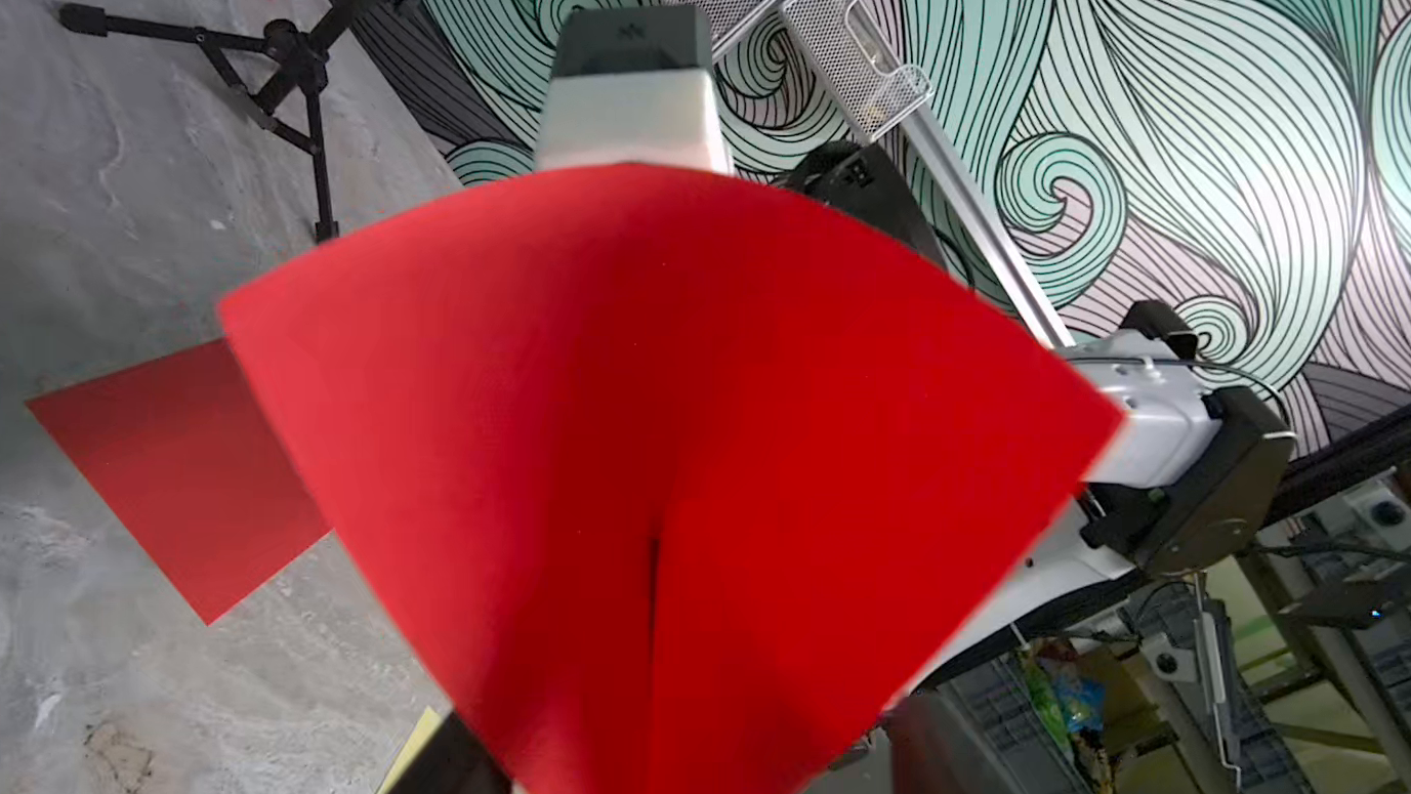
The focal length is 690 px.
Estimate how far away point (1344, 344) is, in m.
0.718
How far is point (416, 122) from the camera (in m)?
0.726
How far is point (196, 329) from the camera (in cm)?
38.8
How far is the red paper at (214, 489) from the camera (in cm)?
32.6
